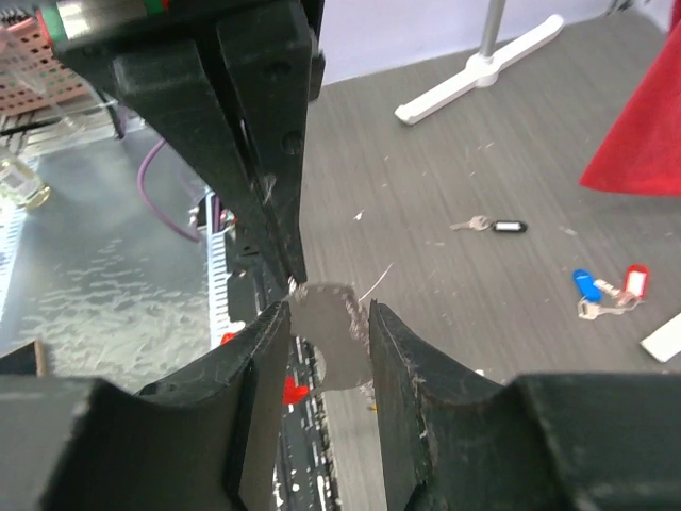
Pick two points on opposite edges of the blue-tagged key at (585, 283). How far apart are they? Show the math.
Physical size ~ 4.6 cm
Edge pixels: (578, 270), (596, 302)
Apparent size = sqrt((596 - 578)**2 + (302 - 270)**2) = 37 px
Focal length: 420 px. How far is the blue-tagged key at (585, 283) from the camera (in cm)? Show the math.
Depth = focal length * physical size / apparent size = 420 * 4.6 / 37 = 52.2 cm
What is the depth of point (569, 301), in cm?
52.2
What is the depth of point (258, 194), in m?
0.15
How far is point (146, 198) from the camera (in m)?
0.70
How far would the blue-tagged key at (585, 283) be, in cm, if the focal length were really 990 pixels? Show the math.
Depth = focal length * physical size / apparent size = 990 * 4.6 / 37 = 123.1 cm
